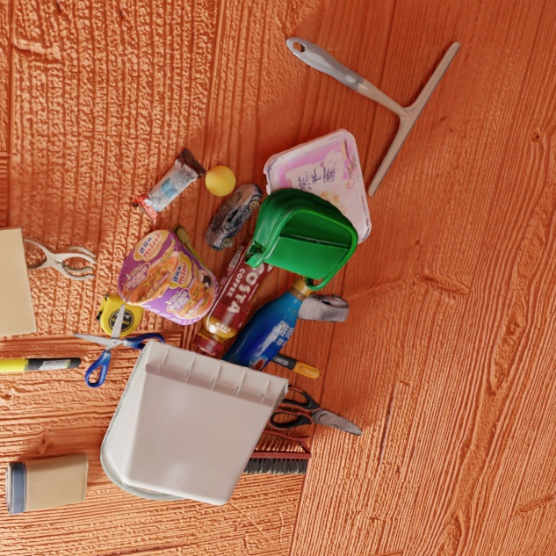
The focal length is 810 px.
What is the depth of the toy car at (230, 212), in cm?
109.7
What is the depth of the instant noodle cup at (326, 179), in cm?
112.5
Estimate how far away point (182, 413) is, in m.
1.12
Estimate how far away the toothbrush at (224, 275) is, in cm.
114.2
